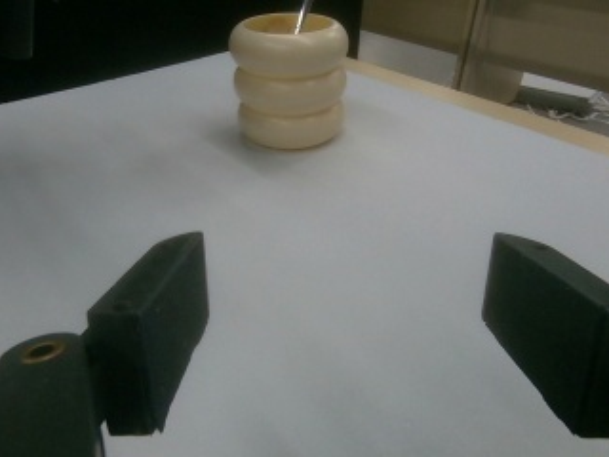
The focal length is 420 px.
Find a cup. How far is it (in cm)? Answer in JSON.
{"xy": [290, 79], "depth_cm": 33.8}
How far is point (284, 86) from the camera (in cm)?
34.1
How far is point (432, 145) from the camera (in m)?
0.39
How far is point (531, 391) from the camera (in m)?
0.20
